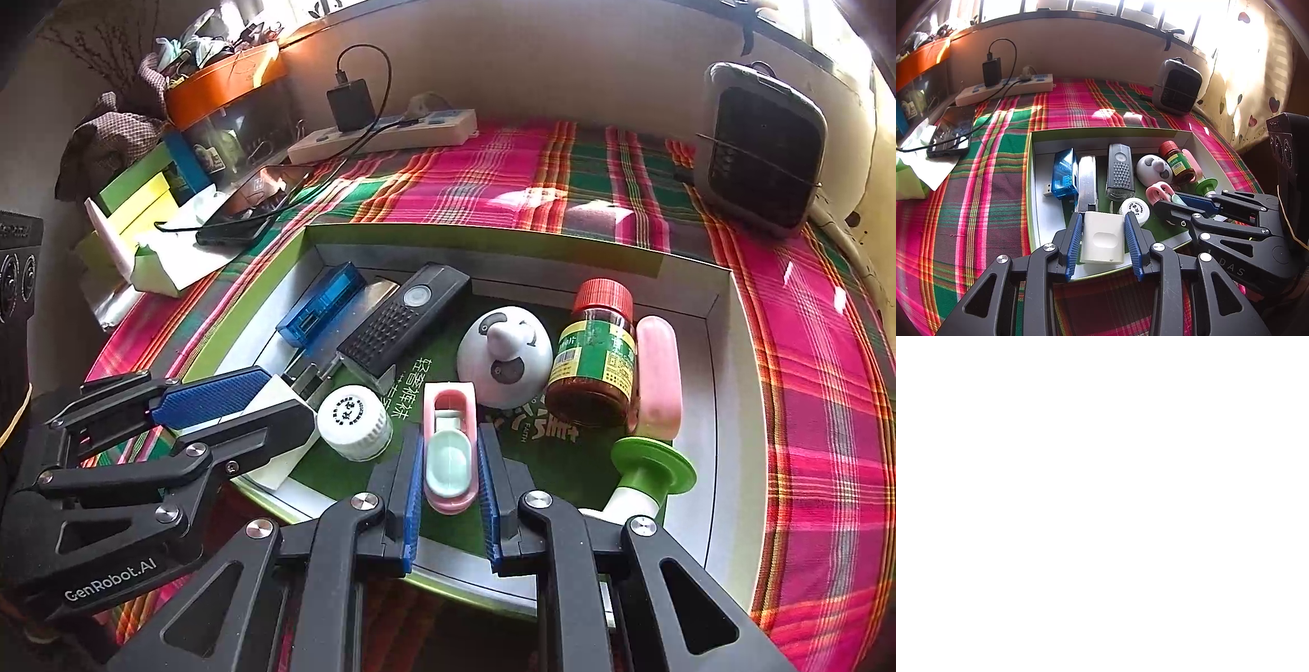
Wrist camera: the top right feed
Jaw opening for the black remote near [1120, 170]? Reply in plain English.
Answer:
Something like 2.7 cm.
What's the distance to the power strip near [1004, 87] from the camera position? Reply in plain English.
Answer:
Maybe 26.6 cm.
